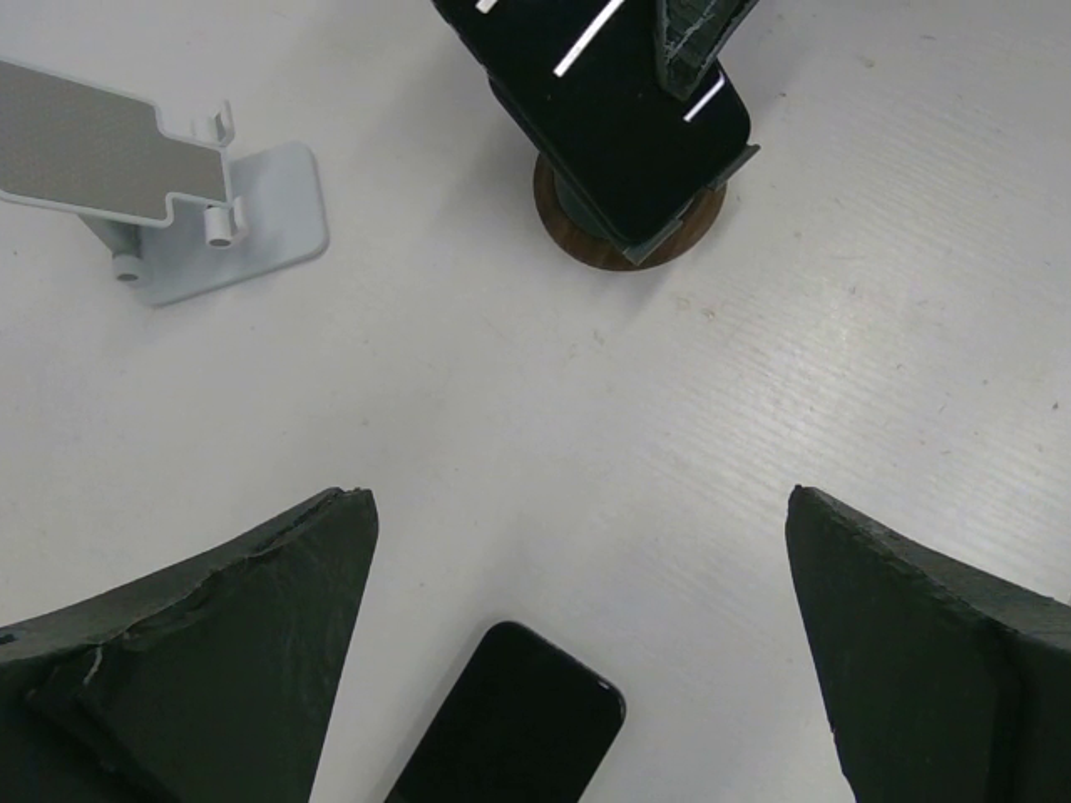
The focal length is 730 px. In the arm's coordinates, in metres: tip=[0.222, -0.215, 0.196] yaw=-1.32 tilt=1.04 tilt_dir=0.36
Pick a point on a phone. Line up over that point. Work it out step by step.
Phone: pixel (527, 723)
Where the gripper would land: (653, 511)
Offset right in the picture ≈ -0.053 m
Offset up in the picture ≈ -0.092 m
Picture right, in the arm's axes = (cos(yaw), sin(yaw)) = (cos(-1.32), sin(-1.32)) = (0.248, -0.969)
Picture up, in the arm's axes = (-sin(yaw), cos(yaw)) = (0.969, 0.248)
Move = offset right × picture right + offset up × picture up = -0.053 × (0.248, -0.969) + (-0.092) × (0.969, 0.248) = (-0.102, 0.029) m
Goal = tip + move = (0.222, -0.215) + (-0.102, 0.029) = (0.120, -0.186) m
Distance to move = √((-0.102)² + 0.029²) = 0.106 m
Already lined up (within 0.02 m)? 0.106 ≥ 0.02, so no
